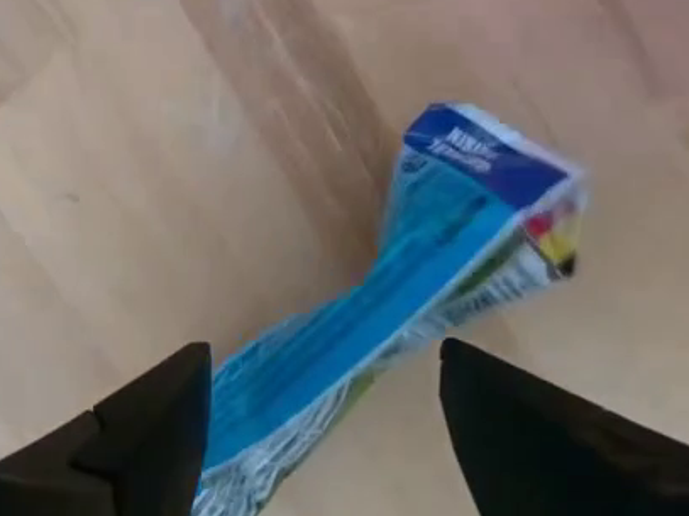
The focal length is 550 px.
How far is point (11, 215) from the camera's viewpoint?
0.430 feet

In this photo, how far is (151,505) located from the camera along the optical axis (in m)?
0.067

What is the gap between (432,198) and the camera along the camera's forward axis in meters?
0.108

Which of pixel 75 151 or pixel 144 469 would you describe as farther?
pixel 75 151

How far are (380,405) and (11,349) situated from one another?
0.104m

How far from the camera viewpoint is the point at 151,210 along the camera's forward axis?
0.418ft

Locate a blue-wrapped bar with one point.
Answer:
[405,318]

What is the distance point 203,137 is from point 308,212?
0.095ft

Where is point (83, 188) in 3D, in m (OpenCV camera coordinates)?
(-0.064, -0.017, 0.127)

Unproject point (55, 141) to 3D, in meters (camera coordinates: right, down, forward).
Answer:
(-0.069, -0.028, 0.124)

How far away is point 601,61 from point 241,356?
96 mm

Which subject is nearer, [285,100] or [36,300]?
[285,100]

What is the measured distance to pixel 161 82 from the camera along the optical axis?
0.385ft

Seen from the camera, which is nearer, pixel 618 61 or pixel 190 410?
pixel 190 410

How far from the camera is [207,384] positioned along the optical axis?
3.77 inches

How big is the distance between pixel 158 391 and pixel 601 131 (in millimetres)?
96

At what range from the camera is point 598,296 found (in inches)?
4.94

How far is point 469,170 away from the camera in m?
0.105
